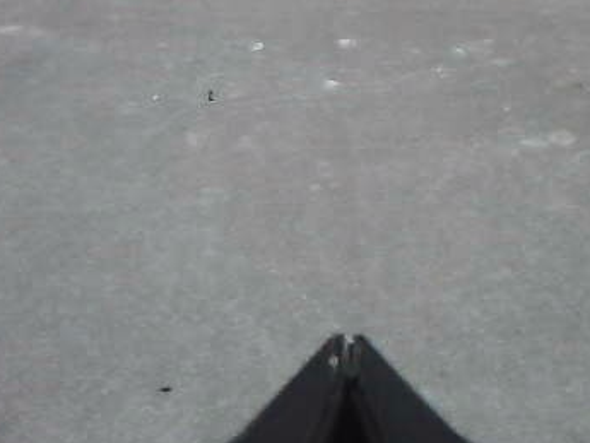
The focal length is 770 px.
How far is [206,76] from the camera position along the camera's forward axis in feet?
1.687

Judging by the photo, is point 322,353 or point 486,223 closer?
point 322,353

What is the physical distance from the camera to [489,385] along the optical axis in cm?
27.8

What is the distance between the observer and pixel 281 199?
0.387 m

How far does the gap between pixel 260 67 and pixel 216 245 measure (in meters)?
0.205

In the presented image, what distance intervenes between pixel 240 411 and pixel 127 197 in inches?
6.18

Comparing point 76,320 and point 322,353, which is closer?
point 322,353

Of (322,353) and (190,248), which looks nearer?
(322,353)

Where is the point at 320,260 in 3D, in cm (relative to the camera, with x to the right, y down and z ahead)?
(1.1, 1.7, 34.3)

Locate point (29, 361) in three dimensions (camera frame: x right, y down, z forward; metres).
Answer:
(-0.098, 0.052, 0.299)

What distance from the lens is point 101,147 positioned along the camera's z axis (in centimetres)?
43.8

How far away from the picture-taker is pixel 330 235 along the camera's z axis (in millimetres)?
359

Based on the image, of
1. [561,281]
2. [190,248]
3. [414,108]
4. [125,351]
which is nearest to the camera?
[125,351]

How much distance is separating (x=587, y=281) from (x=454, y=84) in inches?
8.04

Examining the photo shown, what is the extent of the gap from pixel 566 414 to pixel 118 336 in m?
0.170

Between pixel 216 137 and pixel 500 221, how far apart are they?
0.170 meters

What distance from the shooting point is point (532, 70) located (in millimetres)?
506

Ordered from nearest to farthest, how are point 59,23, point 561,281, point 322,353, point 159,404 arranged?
point 322,353
point 159,404
point 561,281
point 59,23

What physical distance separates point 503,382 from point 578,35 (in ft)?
1.191

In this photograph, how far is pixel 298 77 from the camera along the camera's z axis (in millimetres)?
507

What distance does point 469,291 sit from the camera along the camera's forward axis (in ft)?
1.055

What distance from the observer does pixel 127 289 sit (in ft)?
1.092

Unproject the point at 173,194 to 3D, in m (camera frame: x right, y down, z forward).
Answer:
(-0.061, -0.014, 0.395)
